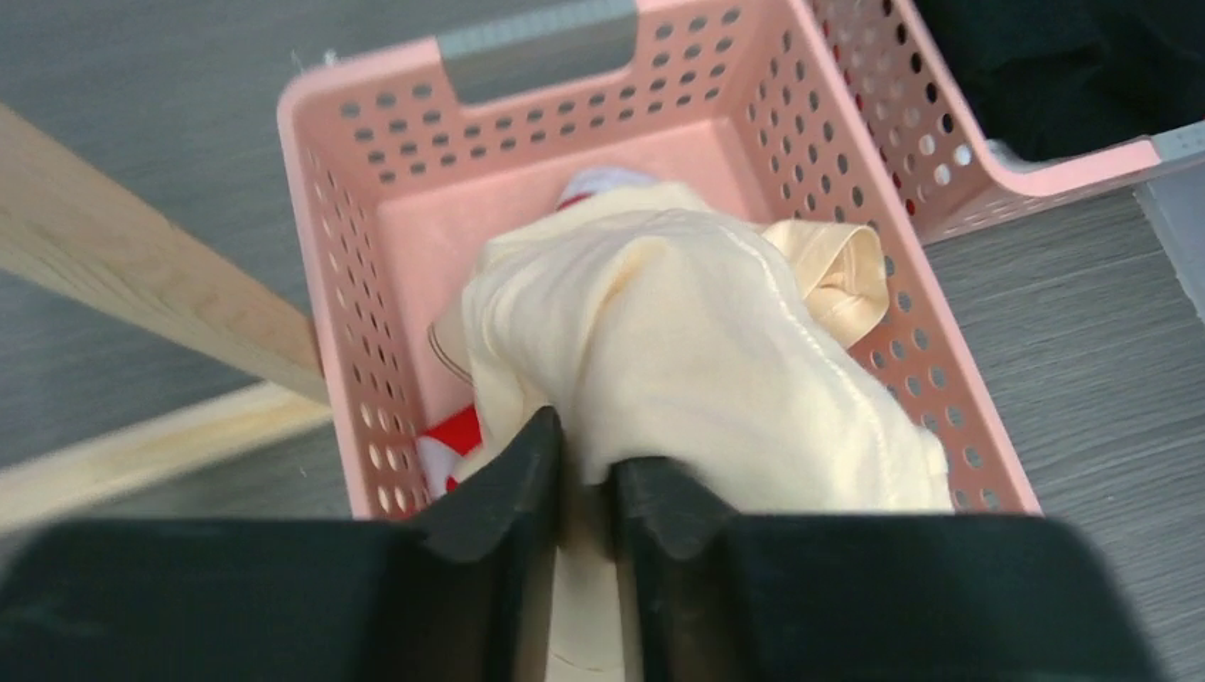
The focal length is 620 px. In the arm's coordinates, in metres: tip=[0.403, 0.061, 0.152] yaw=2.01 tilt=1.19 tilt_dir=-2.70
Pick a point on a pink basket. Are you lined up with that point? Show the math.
Pink basket: pixel (424, 171)
Spot straight below the gripper: (582, 423)
Gap right in the picture: about -0.079 m
Gap up in the picture: about 0.142 m
Picture right, in the arm's axes = (cos(yaw), sin(yaw)) = (cos(2.01), sin(2.01)) = (-0.425, 0.905)
Picture up, in the arm's axes = (-sin(yaw), cos(yaw)) = (-0.905, -0.425)
Move = gap right * picture right + gap up * picture up = -0.079 * (-0.425, 0.905) + 0.142 * (-0.905, -0.425) = (-0.095, -0.132) m
New position = tip + move = (0.403, 0.061) + (-0.095, -0.132) = (0.308, -0.071) m
Length of the move = sqrt((-0.095)^2 + (-0.132)^2) = 0.163 m
Lined up (within 0.02 m)? 0.163 >= 0.02, so no
